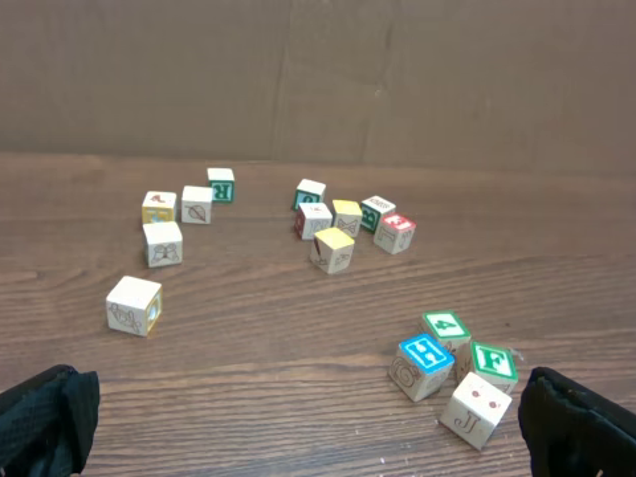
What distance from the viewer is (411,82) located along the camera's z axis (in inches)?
25.03

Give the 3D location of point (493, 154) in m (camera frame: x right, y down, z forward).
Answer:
(0.297, -0.143, 0.749)

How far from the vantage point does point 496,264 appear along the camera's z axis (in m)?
0.493

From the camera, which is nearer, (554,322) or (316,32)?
(554,322)

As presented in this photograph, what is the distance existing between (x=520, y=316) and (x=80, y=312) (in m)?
0.389

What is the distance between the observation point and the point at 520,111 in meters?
0.717

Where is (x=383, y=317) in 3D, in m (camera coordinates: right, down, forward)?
(0.057, 0.069, 0.383)

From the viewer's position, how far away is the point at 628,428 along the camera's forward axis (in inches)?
2.70

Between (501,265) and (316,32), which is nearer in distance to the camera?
(501,265)

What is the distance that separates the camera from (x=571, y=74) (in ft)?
2.320

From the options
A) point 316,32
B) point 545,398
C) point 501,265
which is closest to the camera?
point 545,398

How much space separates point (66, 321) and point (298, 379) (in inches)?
7.06

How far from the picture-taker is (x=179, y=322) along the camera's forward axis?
0.332 meters

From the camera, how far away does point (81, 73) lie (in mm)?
509

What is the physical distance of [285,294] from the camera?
38.5cm

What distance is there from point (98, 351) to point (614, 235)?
655mm

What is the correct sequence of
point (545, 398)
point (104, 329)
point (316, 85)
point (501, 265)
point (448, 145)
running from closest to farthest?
1. point (545, 398)
2. point (104, 329)
3. point (501, 265)
4. point (316, 85)
5. point (448, 145)

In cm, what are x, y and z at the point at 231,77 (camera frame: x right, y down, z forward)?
(-11.5, -21.2, 56.0)

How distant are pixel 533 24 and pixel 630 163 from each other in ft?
1.287

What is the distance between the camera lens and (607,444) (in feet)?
0.231

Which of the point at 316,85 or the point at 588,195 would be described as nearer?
the point at 316,85

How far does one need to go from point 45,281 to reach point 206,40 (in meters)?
0.349

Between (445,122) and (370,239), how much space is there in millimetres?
302
